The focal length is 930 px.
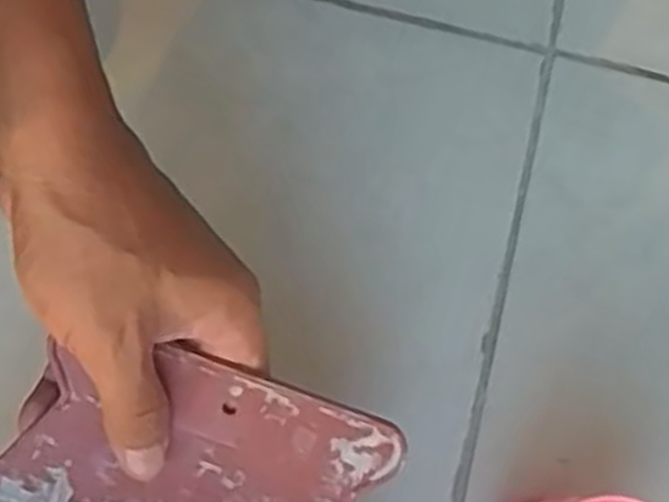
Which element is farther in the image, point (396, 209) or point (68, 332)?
point (396, 209)

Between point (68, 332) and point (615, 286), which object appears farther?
point (615, 286)

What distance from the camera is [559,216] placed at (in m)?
0.46

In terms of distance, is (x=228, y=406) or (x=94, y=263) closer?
(x=94, y=263)

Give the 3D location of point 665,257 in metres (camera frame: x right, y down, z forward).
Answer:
(0.160, 0.003, 0.459)

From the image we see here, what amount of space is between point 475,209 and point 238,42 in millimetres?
148

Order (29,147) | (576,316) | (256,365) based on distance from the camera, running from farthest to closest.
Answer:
(576,316) → (256,365) → (29,147)

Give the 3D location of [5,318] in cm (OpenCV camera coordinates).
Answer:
(-15.3, 3.1, 43.0)

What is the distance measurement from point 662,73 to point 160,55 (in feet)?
0.85

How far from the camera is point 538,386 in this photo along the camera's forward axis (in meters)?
0.45

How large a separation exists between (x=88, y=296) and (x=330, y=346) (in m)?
0.18

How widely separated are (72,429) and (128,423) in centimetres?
3.2

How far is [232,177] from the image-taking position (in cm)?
46.8

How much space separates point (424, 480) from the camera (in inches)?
16.86

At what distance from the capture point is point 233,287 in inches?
12.91

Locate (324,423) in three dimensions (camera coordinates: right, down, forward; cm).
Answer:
(-0.4, 6.4, 34.8)

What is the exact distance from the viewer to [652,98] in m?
0.48

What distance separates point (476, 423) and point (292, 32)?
8.52 inches

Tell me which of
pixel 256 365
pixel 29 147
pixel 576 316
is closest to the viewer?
pixel 29 147

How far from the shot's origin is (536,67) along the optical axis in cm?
48.3

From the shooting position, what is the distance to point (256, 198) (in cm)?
46.6

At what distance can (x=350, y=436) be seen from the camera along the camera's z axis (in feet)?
1.15
